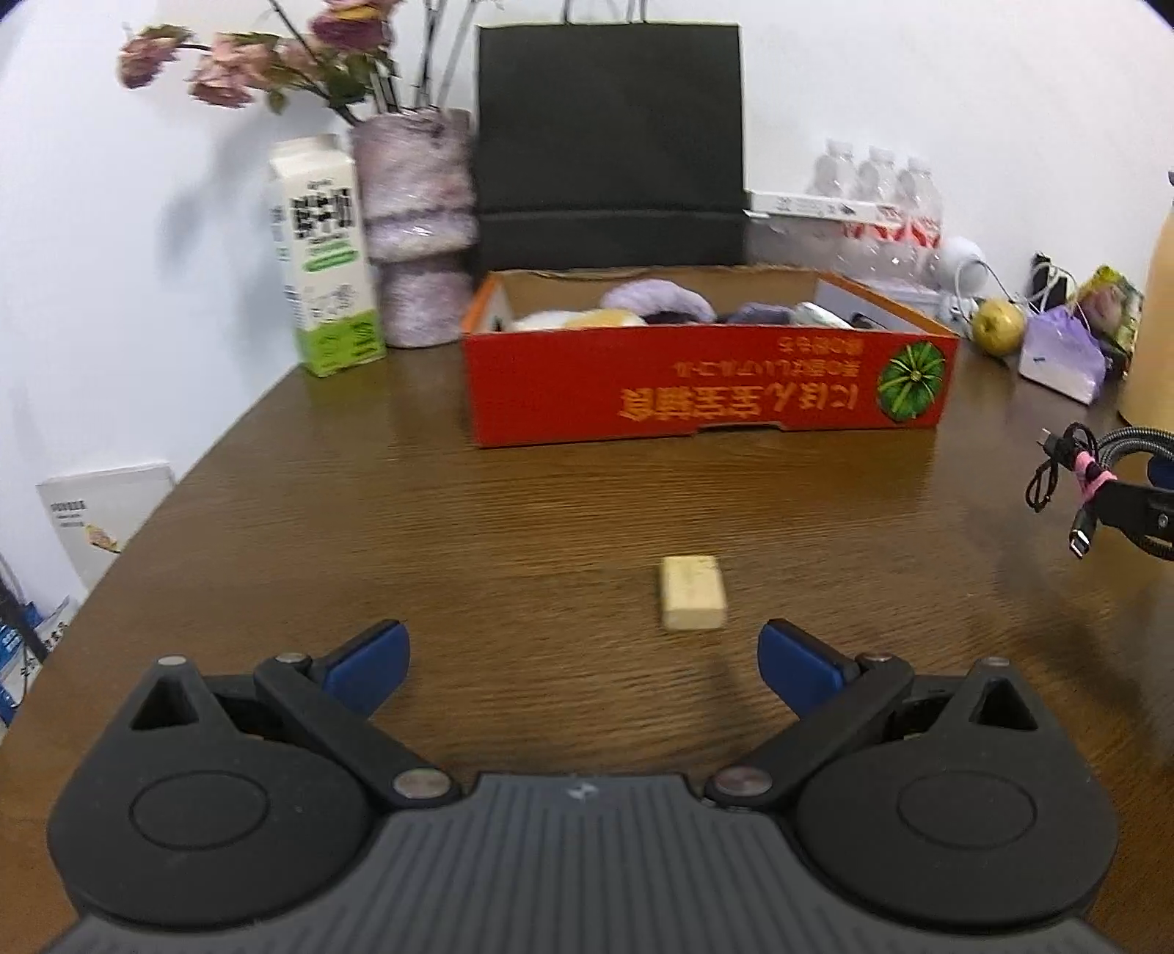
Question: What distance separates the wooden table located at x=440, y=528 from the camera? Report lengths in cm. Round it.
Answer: about 26 centimetres

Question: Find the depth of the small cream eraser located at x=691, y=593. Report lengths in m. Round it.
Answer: about 0.20 metres

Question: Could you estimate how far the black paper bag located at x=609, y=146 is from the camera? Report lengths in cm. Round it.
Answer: about 44 centimetres

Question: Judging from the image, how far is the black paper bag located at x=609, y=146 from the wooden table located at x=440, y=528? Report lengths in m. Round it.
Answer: about 0.39 metres

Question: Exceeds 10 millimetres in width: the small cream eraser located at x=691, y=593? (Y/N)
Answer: Y

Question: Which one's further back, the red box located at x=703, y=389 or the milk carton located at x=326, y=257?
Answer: the milk carton

